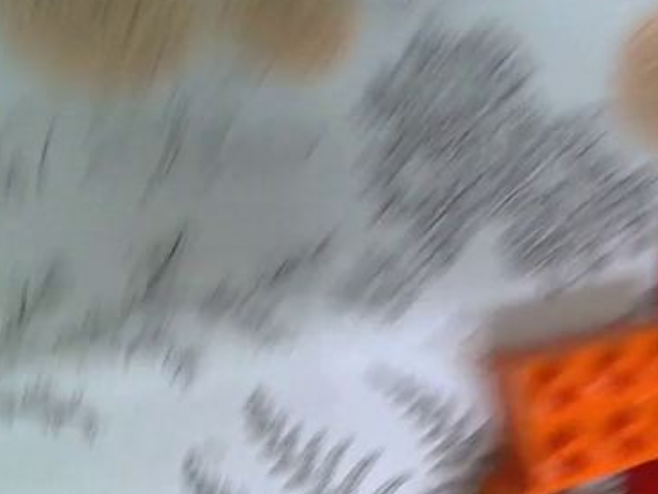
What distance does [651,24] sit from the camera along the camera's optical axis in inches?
7.27

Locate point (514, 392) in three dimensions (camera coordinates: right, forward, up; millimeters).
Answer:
(43, 157, -34)

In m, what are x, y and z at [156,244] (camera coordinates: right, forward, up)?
(-0.038, 0.160, 0.000)

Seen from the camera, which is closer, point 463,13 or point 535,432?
point 535,432

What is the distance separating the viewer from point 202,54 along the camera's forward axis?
0.163 meters

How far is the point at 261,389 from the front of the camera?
0.162 metres

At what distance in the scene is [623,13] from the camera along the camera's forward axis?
18.3cm

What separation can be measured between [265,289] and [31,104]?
62 mm

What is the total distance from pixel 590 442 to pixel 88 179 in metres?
0.128

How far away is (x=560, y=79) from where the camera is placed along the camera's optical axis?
17.9 centimetres

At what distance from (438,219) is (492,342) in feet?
0.112

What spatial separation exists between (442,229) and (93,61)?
0.282ft

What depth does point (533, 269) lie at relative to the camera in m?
0.176

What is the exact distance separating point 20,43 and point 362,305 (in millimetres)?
91

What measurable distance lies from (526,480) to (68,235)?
0.384 ft

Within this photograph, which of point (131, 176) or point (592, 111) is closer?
point (131, 176)

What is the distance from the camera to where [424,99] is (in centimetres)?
17.2

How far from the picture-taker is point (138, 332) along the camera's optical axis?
158 mm

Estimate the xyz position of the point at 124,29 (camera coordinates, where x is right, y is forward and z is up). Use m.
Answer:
(-0.043, 0.160, 0.046)

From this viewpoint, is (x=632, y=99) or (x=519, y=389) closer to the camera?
(x=519, y=389)

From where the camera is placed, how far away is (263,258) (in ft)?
0.537
